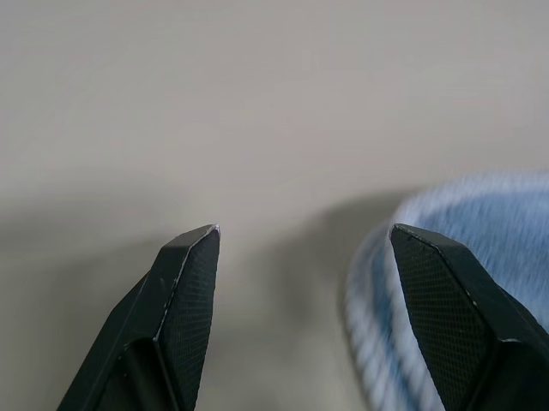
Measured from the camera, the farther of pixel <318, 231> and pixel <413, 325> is pixel <318, 231>.
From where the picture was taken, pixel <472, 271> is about 2.7 inches away.
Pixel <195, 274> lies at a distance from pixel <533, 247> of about 5.3 inches.
